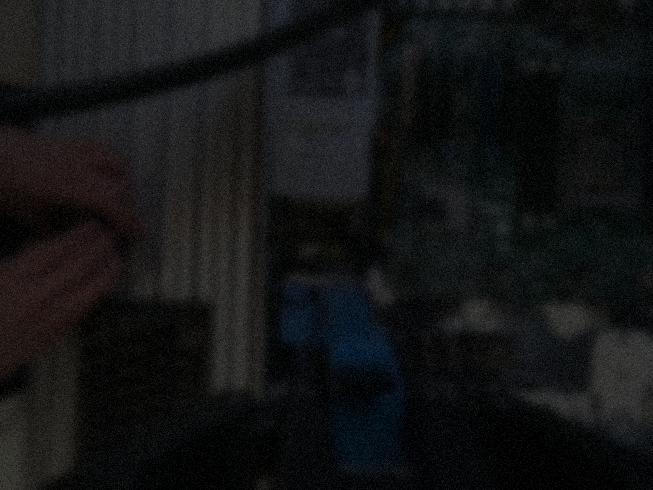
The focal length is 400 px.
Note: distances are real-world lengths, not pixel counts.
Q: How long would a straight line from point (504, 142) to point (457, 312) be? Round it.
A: 18 cm.
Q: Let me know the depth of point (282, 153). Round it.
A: 26 cm.
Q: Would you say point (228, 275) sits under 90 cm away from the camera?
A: Yes.
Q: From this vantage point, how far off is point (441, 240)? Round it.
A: 41 cm.
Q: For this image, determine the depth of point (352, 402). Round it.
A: 12 cm.
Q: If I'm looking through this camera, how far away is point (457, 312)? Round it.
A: 41 cm.
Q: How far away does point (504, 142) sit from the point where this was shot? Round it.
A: 40 cm.
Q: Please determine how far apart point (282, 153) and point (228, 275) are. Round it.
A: 21 cm.
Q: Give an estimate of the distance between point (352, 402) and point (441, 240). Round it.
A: 31 cm.
